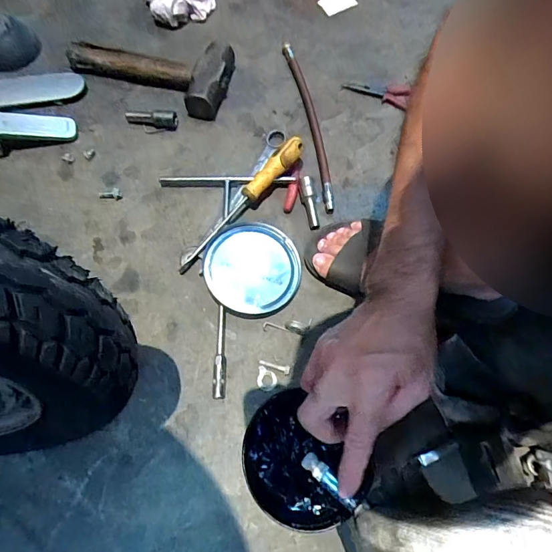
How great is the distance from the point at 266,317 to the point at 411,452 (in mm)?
234

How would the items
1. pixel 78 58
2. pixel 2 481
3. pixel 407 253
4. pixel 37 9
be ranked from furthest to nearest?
pixel 37 9 → pixel 78 58 → pixel 2 481 → pixel 407 253

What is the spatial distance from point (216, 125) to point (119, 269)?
0.281 metres

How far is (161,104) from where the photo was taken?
0.635 m

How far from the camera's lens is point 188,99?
0.624 metres

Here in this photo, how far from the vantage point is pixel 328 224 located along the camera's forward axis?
1.863ft

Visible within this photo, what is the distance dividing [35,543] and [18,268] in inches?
15.12

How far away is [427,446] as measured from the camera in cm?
47.0

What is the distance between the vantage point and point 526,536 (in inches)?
9.08

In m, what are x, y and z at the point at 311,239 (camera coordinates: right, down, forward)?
(0.048, -0.050, 0.552)

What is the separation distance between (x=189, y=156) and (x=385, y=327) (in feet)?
1.449

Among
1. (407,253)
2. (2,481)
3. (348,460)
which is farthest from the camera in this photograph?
(2,481)

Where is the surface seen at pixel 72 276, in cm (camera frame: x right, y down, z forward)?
(-12.5, 0.0, 24.8)

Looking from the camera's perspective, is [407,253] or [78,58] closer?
[407,253]

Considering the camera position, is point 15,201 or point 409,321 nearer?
point 409,321

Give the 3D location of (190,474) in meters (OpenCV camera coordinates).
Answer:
(-0.097, 0.226, 0.459)

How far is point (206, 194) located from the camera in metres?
0.603

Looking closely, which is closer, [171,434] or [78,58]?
[171,434]

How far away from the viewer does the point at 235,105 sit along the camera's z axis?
2.170 ft

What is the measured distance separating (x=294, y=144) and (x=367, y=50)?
30.6cm

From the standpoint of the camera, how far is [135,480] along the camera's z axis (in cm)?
45.4

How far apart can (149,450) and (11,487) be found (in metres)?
0.154

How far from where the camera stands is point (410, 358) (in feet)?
0.958
